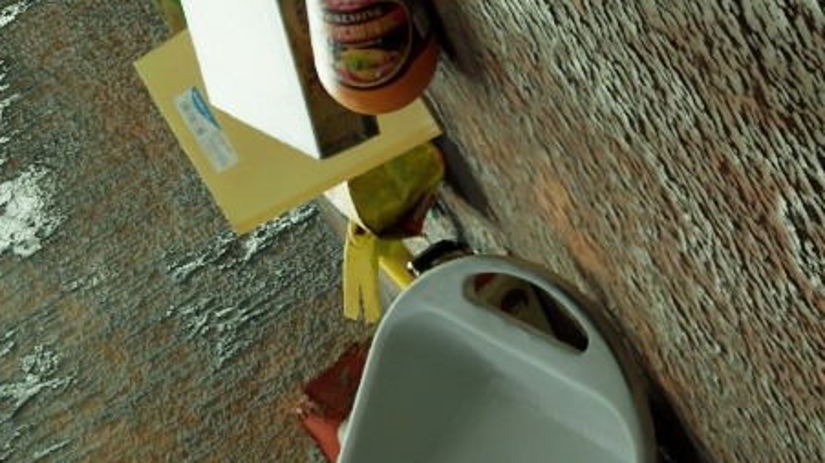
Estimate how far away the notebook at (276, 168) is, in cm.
111.8
